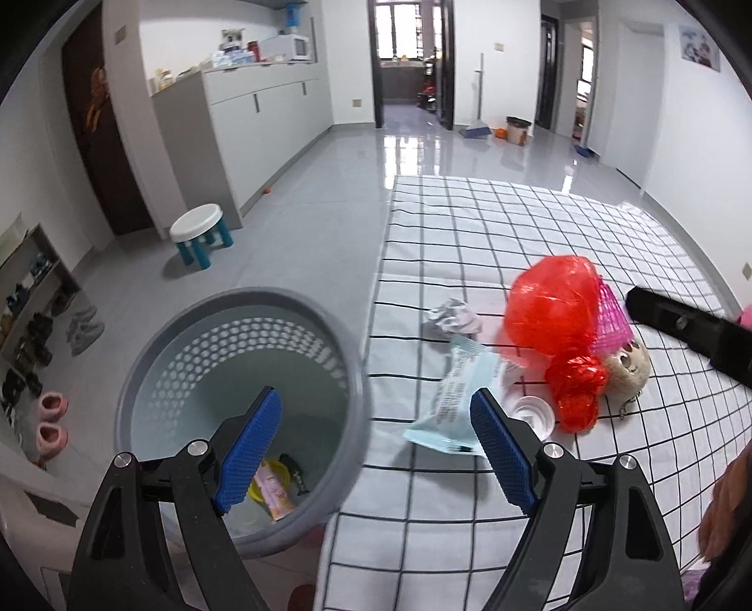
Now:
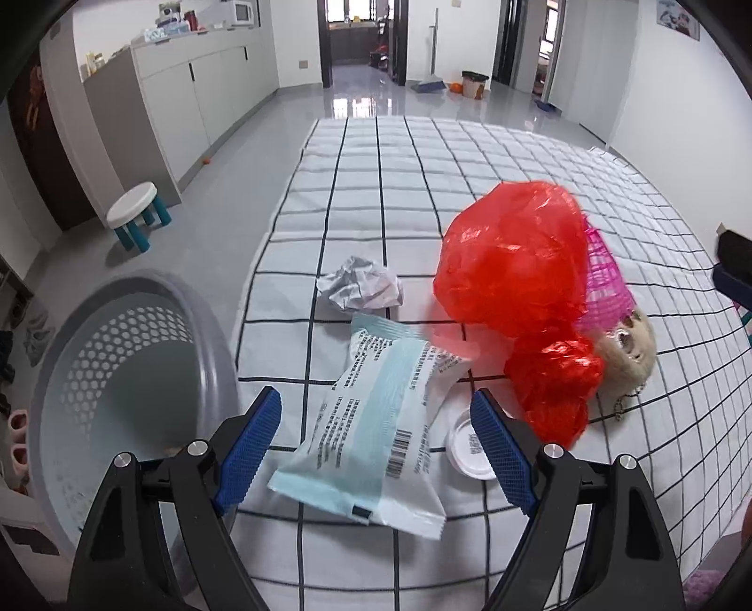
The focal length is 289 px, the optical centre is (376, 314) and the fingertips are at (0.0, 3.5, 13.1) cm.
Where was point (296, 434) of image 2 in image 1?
[412, 411]
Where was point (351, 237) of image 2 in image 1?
[440, 283]
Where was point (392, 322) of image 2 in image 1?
[476, 342]
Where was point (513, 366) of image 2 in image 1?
[550, 373]
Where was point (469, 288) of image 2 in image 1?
[525, 323]
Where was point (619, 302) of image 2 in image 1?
[621, 334]
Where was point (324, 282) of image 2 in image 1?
[431, 314]
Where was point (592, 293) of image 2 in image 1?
[602, 327]
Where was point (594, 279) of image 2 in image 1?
[603, 319]
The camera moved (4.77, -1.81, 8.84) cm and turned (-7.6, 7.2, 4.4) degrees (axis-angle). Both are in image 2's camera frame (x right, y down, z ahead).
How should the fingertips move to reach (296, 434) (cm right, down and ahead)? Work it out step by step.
Match in image 1: (412, 411)
Lens distortion: too large to triangulate
Depth by eye ~ 14.1 cm
Right of the camera ~ -4.3 cm
Down from the camera ~ 6.4 cm
From the fingertips = (right, down, depth) - fingertips = (-4.3, 6.4, 14.1) - (0.0, 3.5, 13.1) = (-4.3, 2.9, 1.0) cm
Is that point where the fingertips would close? no
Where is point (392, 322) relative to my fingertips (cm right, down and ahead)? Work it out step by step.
Match in image 1: (476, 342)
Lens distortion: too large to triangulate
Depth by eye ~ 16.3 cm
Right of the camera = (x - centre x) * depth / focal length = (392 - 376) * 16.3 / 289 = 0.9 cm
Down from the camera = (y - centre y) * depth / focal length = (322 - 314) * 16.3 / 289 = 0.5 cm
From the fingertips = (right, down, depth) - fingertips = (0.9, 0.5, 16.3) - (0.0, 3.5, 13.1) = (0.9, -3.0, 3.2) cm
Is that point where the fingertips would close? no
